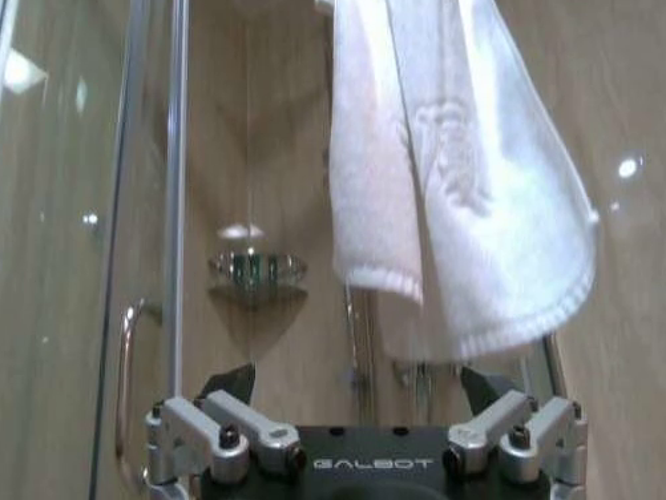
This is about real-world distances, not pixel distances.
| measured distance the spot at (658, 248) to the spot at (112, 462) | 108.0 cm. |
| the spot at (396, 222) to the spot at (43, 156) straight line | 70.2 cm. |
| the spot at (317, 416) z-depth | 119.1 cm. |
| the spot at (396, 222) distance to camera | 42.4 cm. |
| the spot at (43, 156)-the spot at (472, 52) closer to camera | The spot at (472, 52). |
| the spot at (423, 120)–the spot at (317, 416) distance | 86.4 cm. |
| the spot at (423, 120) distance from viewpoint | 46.5 cm. |
